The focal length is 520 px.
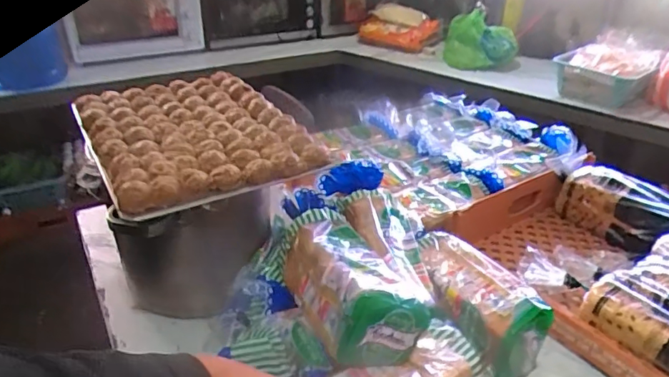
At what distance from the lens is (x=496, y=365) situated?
784mm

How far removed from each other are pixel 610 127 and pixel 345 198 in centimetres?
150.4

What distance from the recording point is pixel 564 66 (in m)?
2.087

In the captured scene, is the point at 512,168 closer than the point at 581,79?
Yes

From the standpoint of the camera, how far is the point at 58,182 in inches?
94.65

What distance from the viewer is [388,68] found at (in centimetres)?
248.6

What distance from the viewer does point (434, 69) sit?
2384mm

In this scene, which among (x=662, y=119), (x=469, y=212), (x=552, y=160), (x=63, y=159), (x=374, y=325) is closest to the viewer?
(x=374, y=325)

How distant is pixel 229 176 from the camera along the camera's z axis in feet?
2.476

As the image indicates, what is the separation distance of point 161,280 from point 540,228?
75.3 cm

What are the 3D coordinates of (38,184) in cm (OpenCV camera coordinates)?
(-136.4, -1.7, 239.5)

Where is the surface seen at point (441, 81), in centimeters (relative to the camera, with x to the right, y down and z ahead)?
(49.9, -50.0, 242.0)

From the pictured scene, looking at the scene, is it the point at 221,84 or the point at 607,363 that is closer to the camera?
the point at 607,363

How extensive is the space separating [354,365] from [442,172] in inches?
24.25

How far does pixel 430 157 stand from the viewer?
123.0cm

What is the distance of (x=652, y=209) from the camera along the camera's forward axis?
1.097m

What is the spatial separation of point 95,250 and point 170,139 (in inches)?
15.80

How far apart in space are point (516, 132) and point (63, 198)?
6.635 feet

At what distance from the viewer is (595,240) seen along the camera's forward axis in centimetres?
108.3

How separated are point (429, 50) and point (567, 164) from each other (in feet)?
5.696

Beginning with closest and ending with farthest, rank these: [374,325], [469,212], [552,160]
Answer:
[374,325] < [469,212] < [552,160]

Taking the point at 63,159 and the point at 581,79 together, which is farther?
the point at 63,159

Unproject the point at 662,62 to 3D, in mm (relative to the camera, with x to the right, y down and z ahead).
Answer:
(1234, -474, 1953)
